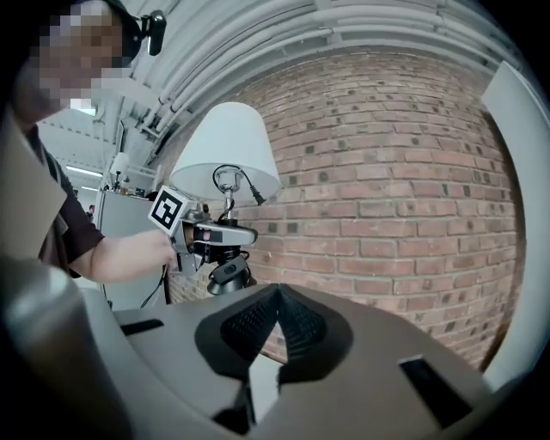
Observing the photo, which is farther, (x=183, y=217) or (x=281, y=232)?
(x=281, y=232)

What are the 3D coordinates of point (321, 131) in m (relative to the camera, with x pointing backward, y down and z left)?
(-0.442, -0.353, -0.174)

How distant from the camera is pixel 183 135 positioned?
1.146 m

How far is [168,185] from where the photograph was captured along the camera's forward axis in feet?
3.593

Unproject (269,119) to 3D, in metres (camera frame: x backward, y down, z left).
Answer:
(-0.570, -0.527, 0.044)

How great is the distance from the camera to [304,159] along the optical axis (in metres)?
0.466

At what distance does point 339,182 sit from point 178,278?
4.044 feet

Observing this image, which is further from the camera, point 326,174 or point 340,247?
point 326,174

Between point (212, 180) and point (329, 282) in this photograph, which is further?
point (329, 282)

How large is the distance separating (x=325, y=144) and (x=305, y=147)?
0.078 m

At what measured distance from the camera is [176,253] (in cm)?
20.4

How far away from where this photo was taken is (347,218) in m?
0.384

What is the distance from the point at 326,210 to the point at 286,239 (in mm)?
173

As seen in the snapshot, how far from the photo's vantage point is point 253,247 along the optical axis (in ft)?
1.738

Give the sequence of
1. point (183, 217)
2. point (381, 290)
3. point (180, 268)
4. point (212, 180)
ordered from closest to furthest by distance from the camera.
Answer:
1. point (183, 217)
2. point (180, 268)
3. point (212, 180)
4. point (381, 290)

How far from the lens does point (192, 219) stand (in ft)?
0.626

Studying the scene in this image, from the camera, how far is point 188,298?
75.2 centimetres

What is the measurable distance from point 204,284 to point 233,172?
733 mm

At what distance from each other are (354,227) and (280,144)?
17.56 inches

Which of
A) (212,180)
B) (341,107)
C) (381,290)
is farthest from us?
(341,107)

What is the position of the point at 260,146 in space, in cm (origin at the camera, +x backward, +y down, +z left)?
(-20.3, -12.7, 2.9)

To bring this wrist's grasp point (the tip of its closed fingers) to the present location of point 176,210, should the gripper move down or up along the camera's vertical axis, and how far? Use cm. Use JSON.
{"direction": "up", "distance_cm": 6.9}

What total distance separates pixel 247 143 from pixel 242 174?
0.075 meters

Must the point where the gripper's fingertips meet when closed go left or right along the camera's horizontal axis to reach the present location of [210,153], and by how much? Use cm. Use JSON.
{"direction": "left", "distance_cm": 8.4}

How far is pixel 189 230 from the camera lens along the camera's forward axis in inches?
7.67

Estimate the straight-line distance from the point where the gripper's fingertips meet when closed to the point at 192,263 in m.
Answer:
0.181

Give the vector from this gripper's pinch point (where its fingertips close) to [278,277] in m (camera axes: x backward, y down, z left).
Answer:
(-0.361, 0.160, -0.010)
